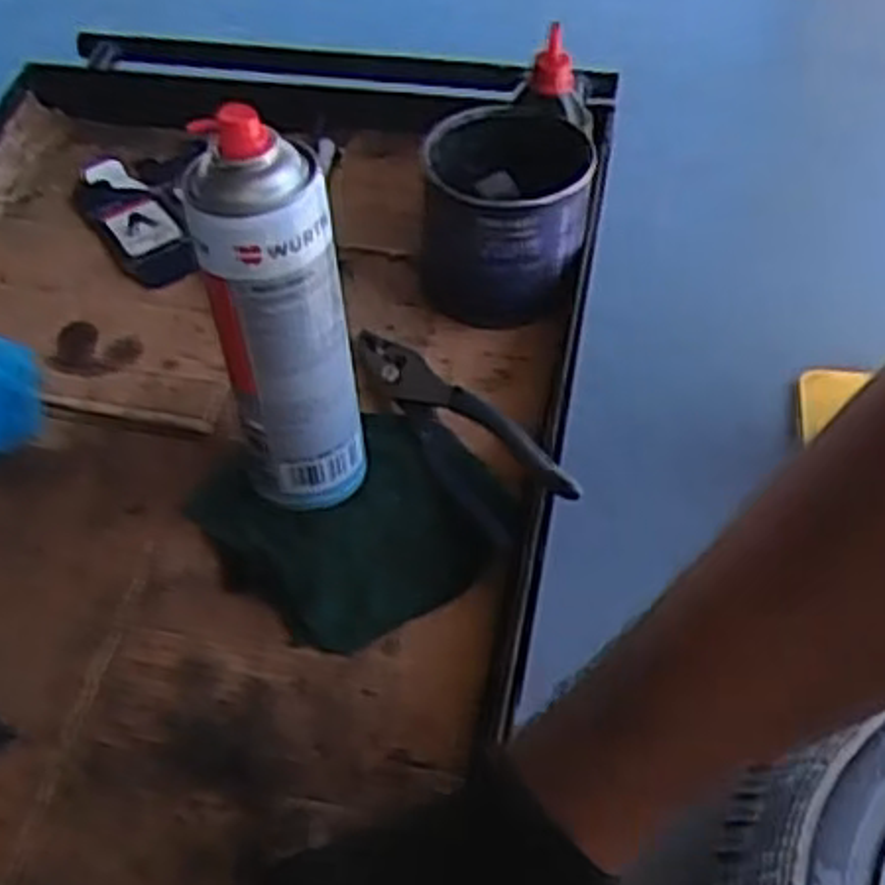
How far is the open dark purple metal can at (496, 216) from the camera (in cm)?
72.0
